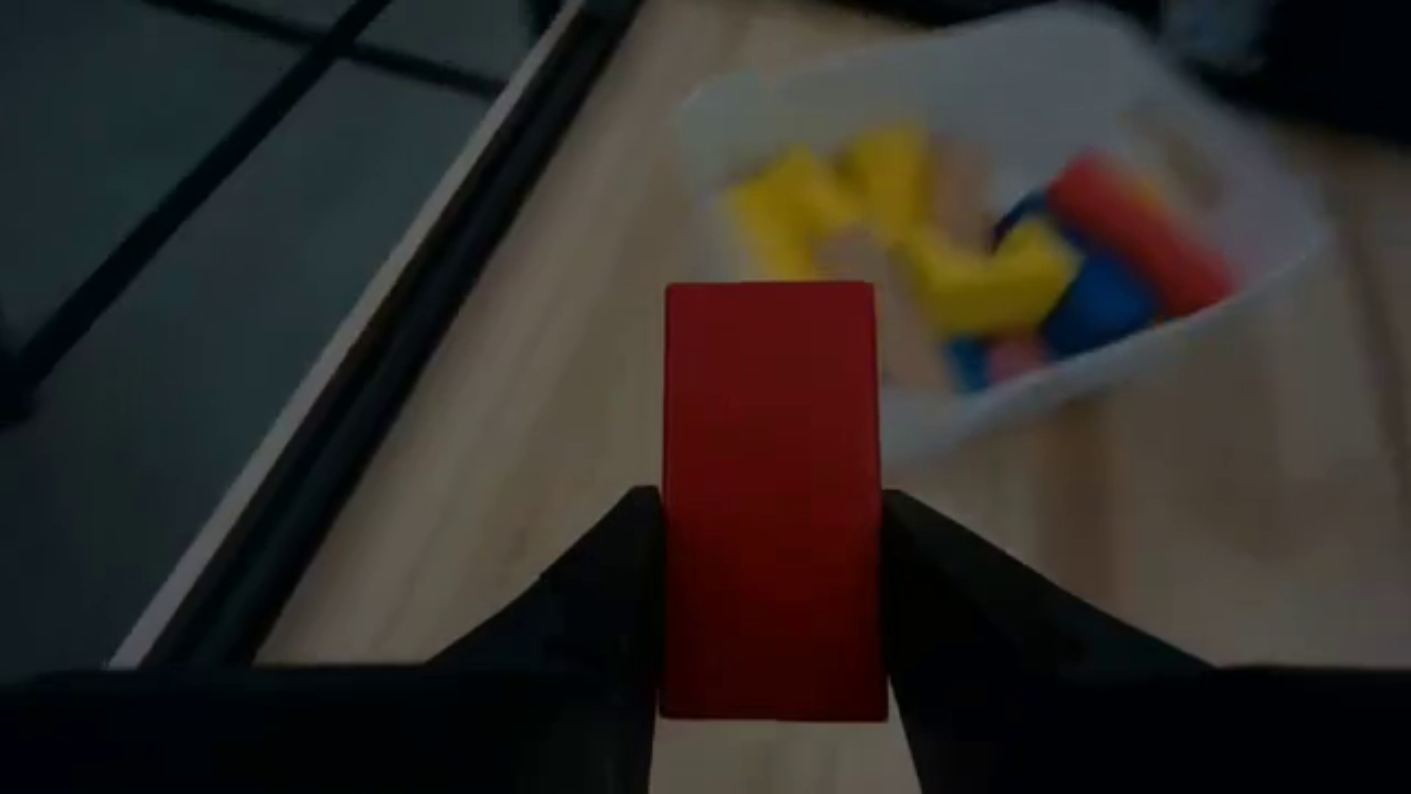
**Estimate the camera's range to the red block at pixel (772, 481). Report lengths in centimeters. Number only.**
9.2

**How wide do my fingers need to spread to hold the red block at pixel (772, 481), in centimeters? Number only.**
2.8

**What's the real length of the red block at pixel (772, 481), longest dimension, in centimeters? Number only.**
5.6

